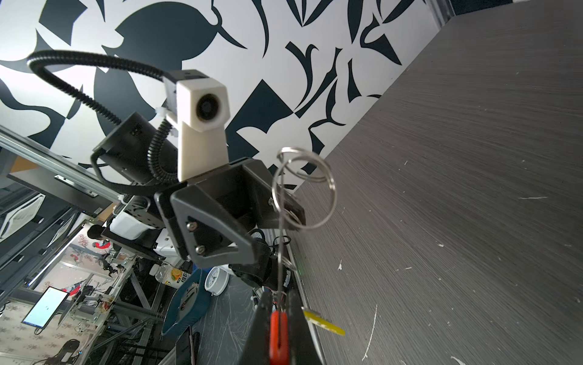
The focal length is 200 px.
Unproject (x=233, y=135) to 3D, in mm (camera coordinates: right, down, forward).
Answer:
(-143, -148, 655)

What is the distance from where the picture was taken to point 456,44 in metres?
0.495

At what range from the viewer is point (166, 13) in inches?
19.51

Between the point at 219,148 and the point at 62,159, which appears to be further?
the point at 62,159

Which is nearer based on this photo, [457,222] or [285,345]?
[285,345]

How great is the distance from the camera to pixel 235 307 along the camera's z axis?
610 millimetres

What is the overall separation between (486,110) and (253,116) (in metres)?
0.533

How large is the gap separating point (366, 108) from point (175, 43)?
59.7cm

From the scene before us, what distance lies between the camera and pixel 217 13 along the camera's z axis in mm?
513

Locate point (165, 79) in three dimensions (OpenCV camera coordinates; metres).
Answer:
(-0.082, -0.071, 0.148)

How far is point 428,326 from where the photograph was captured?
0.898 ft

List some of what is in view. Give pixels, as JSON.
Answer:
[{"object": "wire ring", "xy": [333, 191]}, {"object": "yellow key", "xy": [323, 322]}]

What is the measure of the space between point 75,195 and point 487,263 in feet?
3.167

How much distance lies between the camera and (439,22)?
0.603 metres

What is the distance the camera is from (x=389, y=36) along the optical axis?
60.7cm

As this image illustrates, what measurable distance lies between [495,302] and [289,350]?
12.53 inches

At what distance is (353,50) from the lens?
0.608 meters

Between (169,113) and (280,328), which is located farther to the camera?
(169,113)
